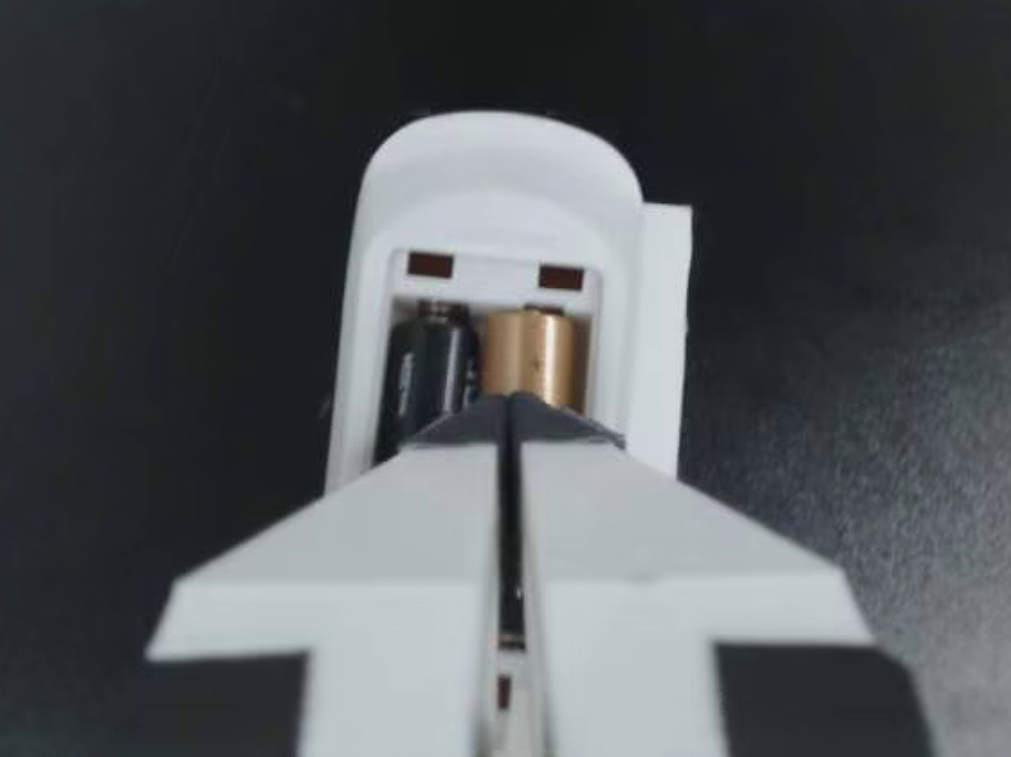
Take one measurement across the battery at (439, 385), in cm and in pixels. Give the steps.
Real size ~ 1.4 cm
Endpoints: (384, 379), (477, 390)
Size in the image = sqrt((477 - 384)**2 + (390 - 379)**2) = 94 px
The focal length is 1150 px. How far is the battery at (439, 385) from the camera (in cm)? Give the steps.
Distance from the camera = focal length * real size / size in the image = 1150 * 1.4 / 94 = 17.1 cm
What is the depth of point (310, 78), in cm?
20.5
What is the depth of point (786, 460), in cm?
19.6
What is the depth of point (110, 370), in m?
0.196
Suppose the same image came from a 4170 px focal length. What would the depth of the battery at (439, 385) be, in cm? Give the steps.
Distance from the camera = focal length * real size / size in the image = 4170 * 1.4 / 94 = 62.1 cm
